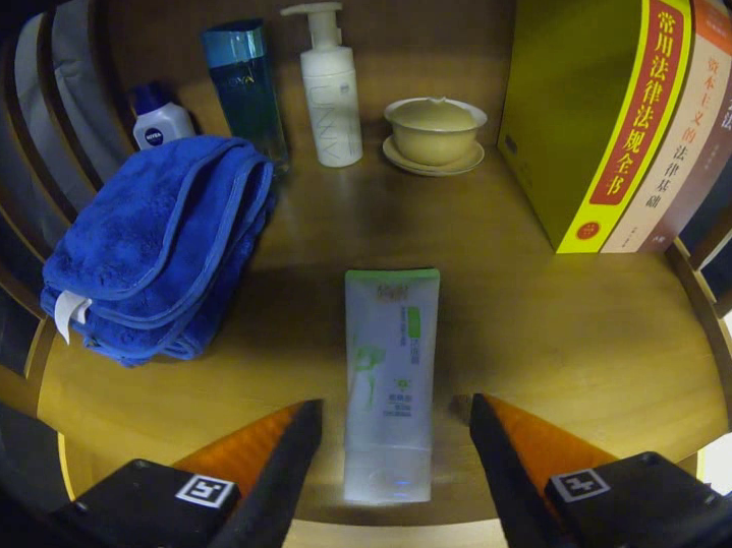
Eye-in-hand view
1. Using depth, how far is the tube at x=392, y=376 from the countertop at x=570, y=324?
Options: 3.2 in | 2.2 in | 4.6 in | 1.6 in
4.6 in
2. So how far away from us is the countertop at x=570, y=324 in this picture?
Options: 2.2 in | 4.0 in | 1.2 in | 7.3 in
7.3 in
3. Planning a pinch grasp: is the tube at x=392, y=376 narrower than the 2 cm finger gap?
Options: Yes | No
No
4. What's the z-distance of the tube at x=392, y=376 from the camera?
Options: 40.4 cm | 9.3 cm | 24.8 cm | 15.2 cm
15.2 cm
